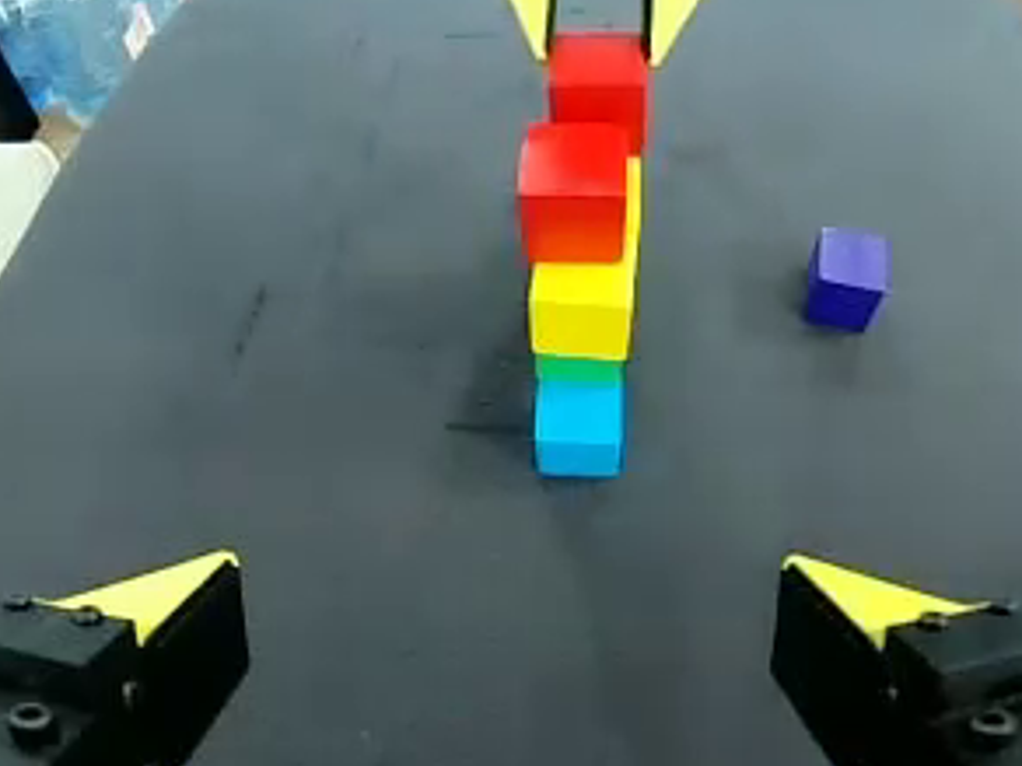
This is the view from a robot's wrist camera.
I'm trying to tell which is farther from the camera, the blue cube at x=579, y=414 or the red cube at x=568, y=162.

the blue cube

I'm wondering whether the red cube at x=568, y=162 is less wide than 5.6 cm.

yep

Please tell me the depth of the yellow cube at x=579, y=302 as seen from the camera. Use cm.

around 21.3 cm

Before I go further, how long is the red cube at x=568, y=162 (cm)?

around 4.0 cm

At what distance from the camera does the purple cube at x=848, y=274 appear (cm)?

around 28.1 cm

